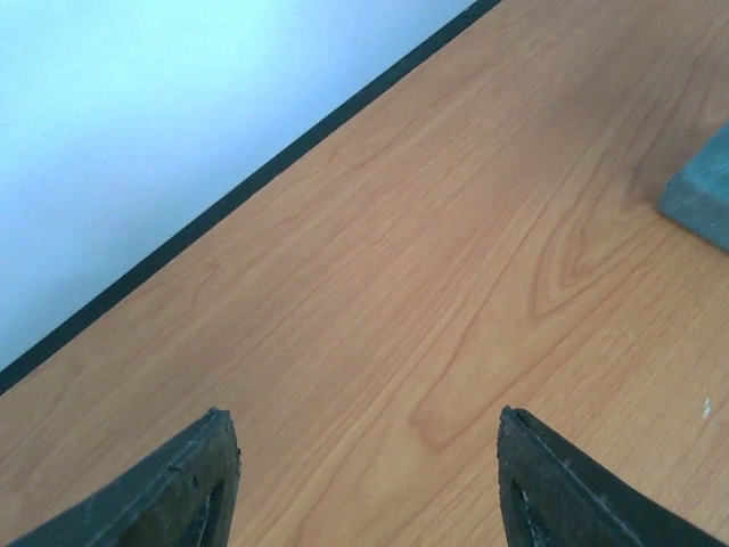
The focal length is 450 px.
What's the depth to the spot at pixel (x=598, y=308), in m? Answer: It's roughly 0.242 m from the lens.
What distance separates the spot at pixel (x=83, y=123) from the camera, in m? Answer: Roughly 0.241 m.
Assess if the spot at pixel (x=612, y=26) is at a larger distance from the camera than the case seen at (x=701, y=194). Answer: Yes
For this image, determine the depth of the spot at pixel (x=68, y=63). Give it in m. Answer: Roughly 0.219 m.
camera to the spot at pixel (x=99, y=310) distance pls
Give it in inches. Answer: Roughly 12.1 in.
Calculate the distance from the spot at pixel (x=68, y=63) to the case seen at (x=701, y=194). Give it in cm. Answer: Best guess: 33.2 cm.
